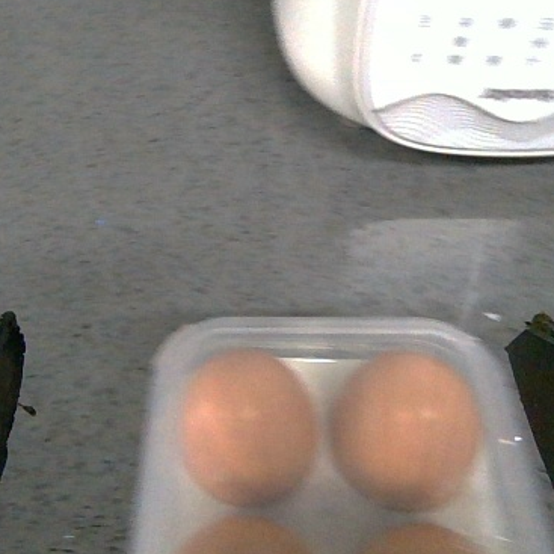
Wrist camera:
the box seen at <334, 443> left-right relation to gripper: Right
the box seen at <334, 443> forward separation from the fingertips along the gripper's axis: 35 millimetres
